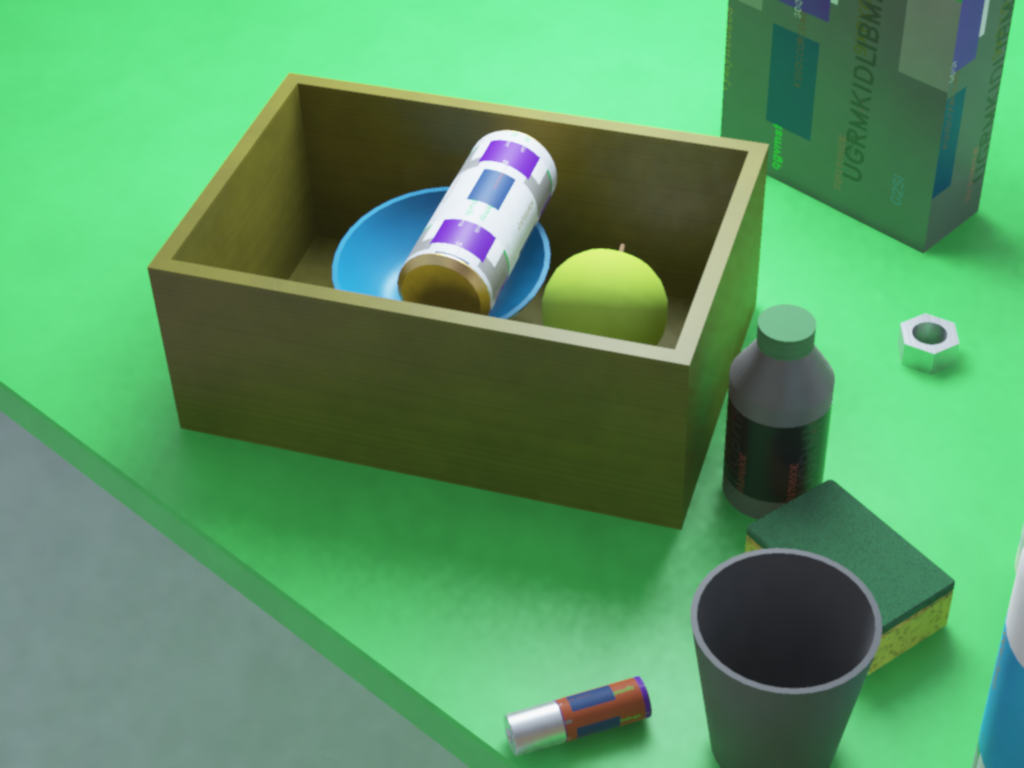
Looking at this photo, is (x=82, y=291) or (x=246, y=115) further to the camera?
(x=246, y=115)

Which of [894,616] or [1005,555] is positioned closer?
[894,616]

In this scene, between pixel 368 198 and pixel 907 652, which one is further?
pixel 368 198

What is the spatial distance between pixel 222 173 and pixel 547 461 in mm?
254

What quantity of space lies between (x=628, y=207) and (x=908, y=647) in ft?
1.071

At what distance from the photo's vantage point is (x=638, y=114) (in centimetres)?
129.5

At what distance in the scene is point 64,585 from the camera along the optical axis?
86.64 inches

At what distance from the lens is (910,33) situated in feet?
3.554

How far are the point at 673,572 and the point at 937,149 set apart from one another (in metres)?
0.331

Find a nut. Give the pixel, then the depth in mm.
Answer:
(925,335), 1099 mm

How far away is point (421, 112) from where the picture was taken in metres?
1.104

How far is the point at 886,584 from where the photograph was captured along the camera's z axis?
917mm

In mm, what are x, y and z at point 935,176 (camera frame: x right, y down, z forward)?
(261, -128, 1127)

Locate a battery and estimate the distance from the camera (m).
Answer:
(577, 715), 0.880 m

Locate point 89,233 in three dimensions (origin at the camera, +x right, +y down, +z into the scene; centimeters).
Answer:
(-28.0, -10.0, 121.0)

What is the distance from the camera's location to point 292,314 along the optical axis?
977mm

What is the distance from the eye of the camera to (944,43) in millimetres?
1069

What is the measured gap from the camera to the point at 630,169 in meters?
1.085

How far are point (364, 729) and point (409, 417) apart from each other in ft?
3.592
